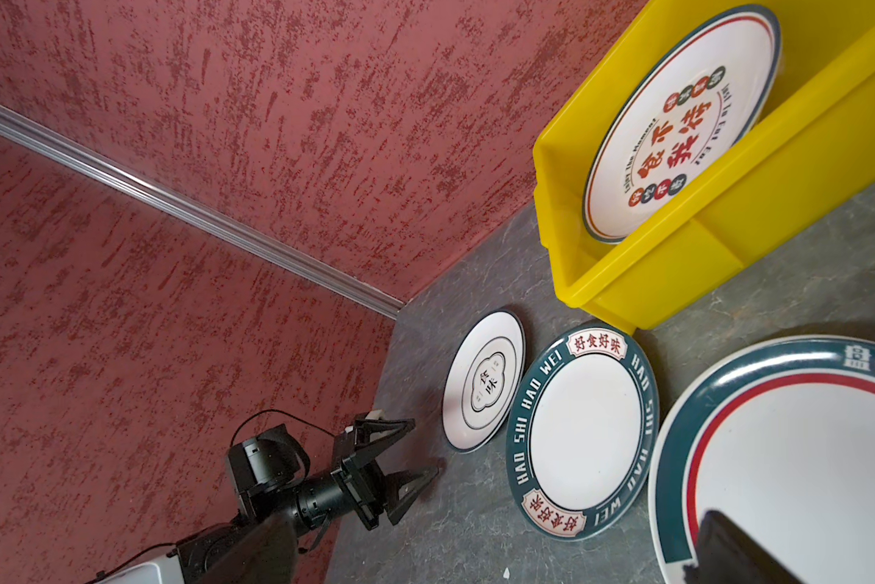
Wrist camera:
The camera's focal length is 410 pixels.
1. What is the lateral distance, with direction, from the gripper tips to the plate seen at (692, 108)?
Right: 18.3 cm
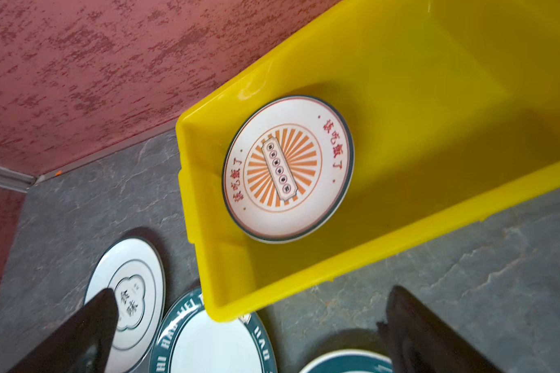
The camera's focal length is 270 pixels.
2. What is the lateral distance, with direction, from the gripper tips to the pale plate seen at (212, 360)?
Left: 3.9 cm
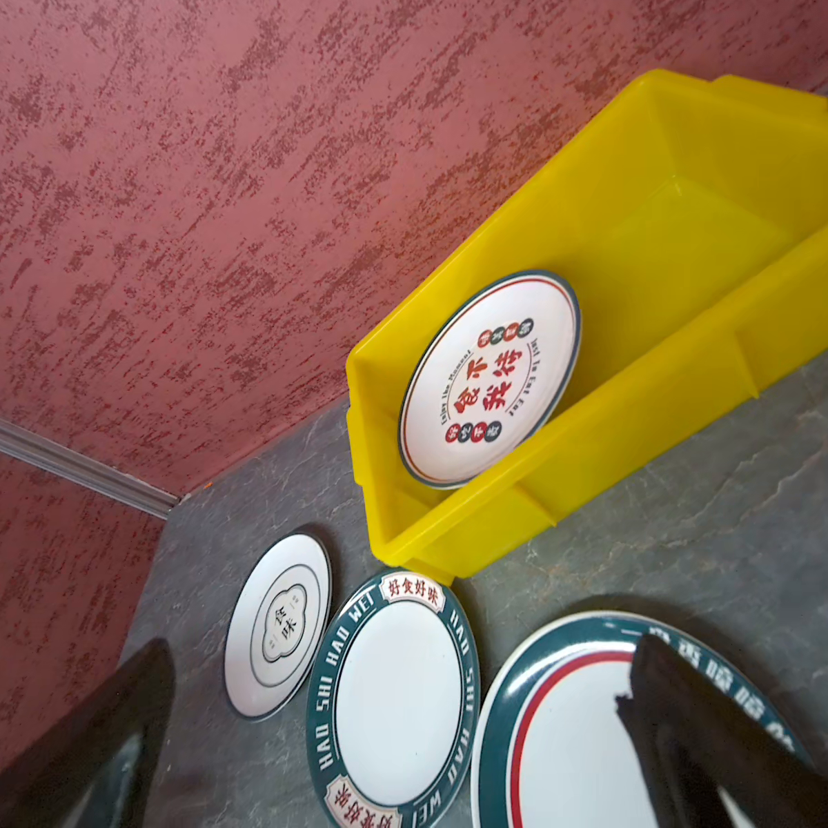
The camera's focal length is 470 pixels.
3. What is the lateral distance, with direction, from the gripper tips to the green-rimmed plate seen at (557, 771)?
Right: 9.9 cm
